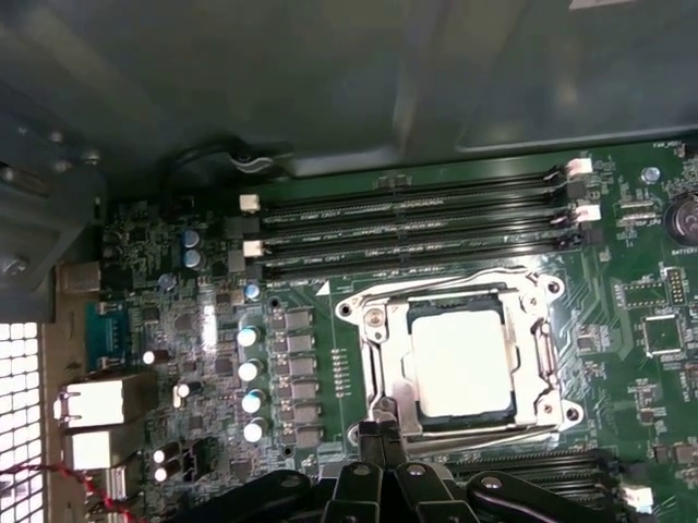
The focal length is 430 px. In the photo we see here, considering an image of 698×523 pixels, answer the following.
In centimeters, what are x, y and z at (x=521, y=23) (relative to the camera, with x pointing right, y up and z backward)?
(4.4, 6.2, -10.9)

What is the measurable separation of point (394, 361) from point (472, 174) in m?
0.092

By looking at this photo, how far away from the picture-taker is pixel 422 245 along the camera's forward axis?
0.197 meters

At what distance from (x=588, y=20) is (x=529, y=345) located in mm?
125

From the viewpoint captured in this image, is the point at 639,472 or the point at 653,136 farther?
the point at 653,136

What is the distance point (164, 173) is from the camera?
6.75 inches

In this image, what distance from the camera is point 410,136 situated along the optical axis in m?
0.176

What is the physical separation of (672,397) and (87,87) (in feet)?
0.819

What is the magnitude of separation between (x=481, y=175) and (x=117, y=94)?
0.149 m

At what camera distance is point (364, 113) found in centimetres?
15.5

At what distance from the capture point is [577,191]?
0.179m

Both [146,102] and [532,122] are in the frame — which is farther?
[532,122]

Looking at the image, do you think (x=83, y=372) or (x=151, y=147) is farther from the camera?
(x=83, y=372)

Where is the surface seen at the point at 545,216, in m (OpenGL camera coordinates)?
(0.089, 0.023, -0.194)

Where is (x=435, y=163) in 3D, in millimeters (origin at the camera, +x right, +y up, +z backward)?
(42, 49, -205)

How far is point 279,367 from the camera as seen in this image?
19.4 cm

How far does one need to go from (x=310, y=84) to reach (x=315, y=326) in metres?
0.105

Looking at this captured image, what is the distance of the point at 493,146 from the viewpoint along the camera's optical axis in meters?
0.194

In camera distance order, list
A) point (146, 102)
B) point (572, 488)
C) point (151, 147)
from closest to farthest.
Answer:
point (146, 102) < point (151, 147) < point (572, 488)

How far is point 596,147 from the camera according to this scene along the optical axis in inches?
7.91

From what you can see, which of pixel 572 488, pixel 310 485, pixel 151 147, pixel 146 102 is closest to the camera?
pixel 310 485

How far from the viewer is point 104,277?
181mm

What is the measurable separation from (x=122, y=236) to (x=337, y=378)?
4.79 inches
